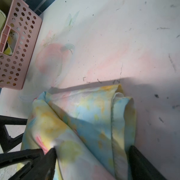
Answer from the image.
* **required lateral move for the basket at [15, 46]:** left
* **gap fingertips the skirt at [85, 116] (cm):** 3.2
